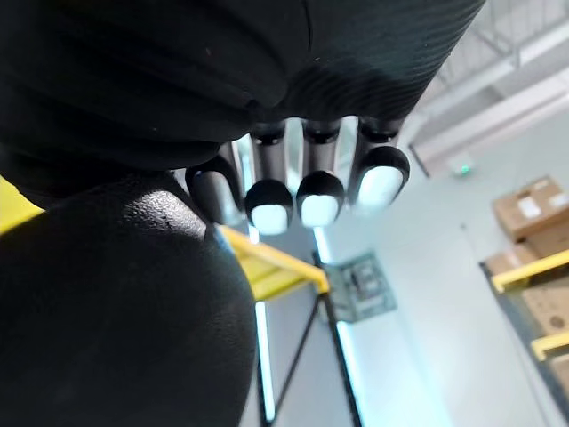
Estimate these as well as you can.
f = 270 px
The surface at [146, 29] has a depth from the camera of 4.5 centimeters.
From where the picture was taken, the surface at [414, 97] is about 8.3 centimeters away.
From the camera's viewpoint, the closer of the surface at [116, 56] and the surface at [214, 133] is the surface at [116, 56].
